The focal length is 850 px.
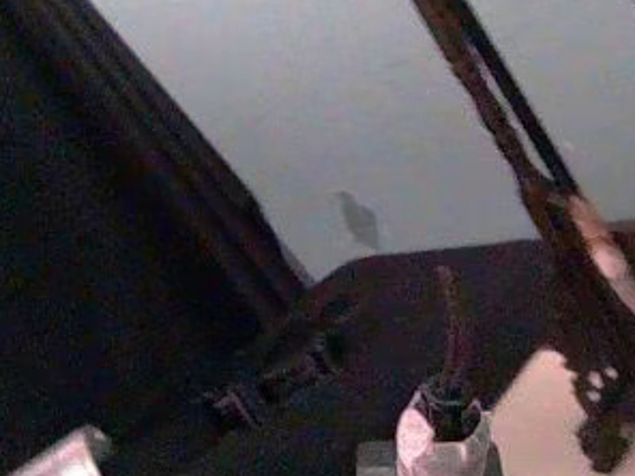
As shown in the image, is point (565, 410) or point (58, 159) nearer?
point (565, 410)

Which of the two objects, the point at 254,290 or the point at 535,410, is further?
the point at 254,290

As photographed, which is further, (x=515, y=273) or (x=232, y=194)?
(x=232, y=194)

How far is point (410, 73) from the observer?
682 mm

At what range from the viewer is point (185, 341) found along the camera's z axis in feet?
3.403

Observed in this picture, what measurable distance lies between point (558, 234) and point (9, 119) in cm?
75.2

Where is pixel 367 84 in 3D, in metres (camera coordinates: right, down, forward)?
(0.045, -0.134, 0.733)

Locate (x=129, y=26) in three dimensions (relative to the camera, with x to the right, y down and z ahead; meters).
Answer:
(-0.215, -0.245, 0.984)

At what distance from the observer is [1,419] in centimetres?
93.8

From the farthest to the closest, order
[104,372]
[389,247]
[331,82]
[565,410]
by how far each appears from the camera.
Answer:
1. [104,372]
2. [389,247]
3. [331,82]
4. [565,410]

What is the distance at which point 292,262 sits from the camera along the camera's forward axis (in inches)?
43.04

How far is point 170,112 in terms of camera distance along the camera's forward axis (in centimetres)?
102.8

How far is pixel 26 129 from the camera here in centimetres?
98.0

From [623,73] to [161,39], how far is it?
57.5 centimetres

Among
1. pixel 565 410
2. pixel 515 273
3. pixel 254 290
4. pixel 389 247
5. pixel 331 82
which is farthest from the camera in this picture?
pixel 254 290

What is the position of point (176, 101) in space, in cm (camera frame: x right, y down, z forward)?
(-16.7, -16.5, 102.8)

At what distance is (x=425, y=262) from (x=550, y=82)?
0.905 feet

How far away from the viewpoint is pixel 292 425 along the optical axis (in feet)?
2.274

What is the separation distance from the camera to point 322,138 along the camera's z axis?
0.848 m

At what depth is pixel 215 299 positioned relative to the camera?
1059mm

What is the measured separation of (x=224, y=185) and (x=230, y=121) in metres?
0.106

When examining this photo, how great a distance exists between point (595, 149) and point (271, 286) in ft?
1.837

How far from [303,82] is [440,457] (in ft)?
2.313
